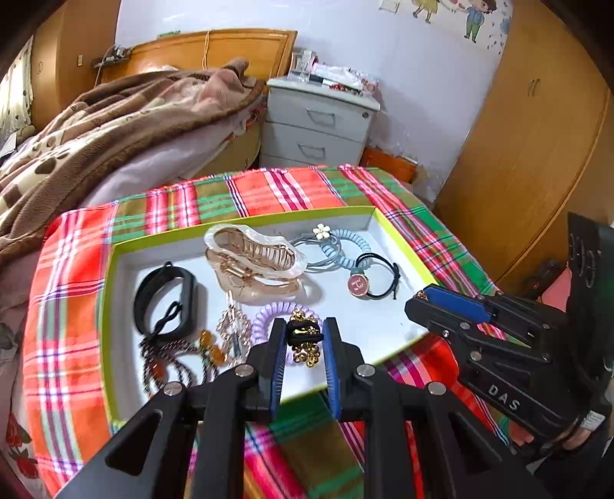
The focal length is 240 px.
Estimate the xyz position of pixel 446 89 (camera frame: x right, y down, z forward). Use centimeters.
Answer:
(75.9, -92.6, 81.7)

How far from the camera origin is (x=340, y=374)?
0.076m

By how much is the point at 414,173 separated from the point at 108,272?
1.242 metres

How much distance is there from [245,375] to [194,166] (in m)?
0.578

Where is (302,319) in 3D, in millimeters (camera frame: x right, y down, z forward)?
(-1, 31, 128)

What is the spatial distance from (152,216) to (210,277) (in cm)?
11.7

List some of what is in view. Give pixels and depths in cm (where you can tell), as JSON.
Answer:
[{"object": "pink charm", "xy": [358, 285], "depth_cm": 20.6}, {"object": "grey nightstand", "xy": [319, 123], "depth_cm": 73.2}, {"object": "beaded necklace", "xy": [208, 339]}, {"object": "purple coil hair tie", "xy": [265, 319]}, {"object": "black band", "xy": [165, 299]}]

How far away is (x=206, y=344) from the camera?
151 millimetres

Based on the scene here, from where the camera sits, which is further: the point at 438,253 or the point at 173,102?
the point at 173,102

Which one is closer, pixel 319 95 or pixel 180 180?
pixel 180 180

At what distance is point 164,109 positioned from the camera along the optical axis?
1.379ft

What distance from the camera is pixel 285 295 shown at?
19.8 centimetres

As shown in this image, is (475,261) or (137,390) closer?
(137,390)

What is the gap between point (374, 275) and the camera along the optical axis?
23.3 cm

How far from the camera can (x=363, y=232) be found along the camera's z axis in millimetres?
275

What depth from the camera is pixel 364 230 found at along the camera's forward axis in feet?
0.905

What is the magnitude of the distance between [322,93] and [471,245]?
905 millimetres

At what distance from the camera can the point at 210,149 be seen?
21.21 inches
